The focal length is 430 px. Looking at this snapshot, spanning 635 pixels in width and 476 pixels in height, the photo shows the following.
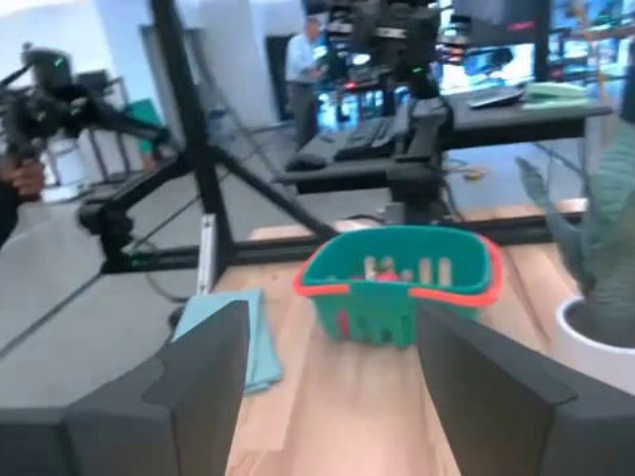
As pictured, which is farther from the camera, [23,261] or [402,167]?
[23,261]

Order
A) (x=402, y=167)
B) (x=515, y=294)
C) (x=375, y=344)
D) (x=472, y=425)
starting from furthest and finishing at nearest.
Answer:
(x=402, y=167) > (x=515, y=294) > (x=375, y=344) > (x=472, y=425)

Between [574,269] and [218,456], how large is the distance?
40.4 centimetres

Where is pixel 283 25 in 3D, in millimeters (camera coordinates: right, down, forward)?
(-405, -2534, 5108)

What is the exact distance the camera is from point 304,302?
25.77 inches

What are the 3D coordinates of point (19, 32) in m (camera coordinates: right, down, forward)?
(-3.196, -2.207, 4.437)

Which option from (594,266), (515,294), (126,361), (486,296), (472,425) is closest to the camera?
(472,425)

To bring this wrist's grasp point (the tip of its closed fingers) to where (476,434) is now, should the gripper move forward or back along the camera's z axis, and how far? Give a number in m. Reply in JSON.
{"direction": "back", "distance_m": 0.030}

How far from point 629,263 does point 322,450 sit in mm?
304

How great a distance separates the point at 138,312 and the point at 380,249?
2.243 metres

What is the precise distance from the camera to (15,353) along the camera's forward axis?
228.3 centimetres

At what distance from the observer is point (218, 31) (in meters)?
5.158

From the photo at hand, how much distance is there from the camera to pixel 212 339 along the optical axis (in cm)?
8.0

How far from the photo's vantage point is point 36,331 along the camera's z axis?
2477 mm

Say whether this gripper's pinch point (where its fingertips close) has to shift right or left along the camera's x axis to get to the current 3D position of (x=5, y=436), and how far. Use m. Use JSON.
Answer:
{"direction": "left", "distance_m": 0.031}

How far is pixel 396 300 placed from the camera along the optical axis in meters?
0.474

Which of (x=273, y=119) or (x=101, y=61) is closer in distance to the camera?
(x=101, y=61)

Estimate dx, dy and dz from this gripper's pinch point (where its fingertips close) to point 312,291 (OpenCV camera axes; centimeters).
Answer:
(-1.2, 4.3, 39.2)

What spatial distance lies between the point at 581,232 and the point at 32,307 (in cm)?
318.9

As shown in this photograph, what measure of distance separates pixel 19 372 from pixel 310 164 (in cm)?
198.2

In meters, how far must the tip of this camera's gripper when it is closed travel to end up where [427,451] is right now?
0.339

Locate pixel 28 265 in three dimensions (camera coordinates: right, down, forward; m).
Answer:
(-2.433, 0.228, 3.490)

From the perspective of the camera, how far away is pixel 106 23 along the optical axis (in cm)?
471.8

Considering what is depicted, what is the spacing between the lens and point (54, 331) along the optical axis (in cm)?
244.6

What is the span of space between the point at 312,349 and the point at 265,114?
17.461 feet

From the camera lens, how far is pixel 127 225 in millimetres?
858

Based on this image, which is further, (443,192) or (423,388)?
(443,192)
